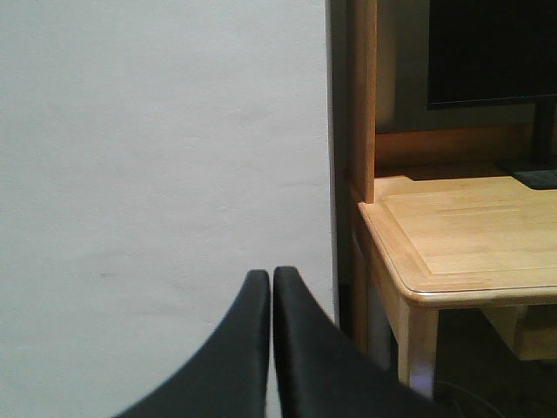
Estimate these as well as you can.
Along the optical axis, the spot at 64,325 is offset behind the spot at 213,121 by 14.1 cm.
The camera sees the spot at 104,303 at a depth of 88.5 cm.
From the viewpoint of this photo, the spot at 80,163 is 78.7 cm away.
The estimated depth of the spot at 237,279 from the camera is 86.6 cm.
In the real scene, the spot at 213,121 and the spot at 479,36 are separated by 49.3 cm, point to point.
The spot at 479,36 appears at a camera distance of 77.3 cm.
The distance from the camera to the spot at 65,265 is 85.7 cm.
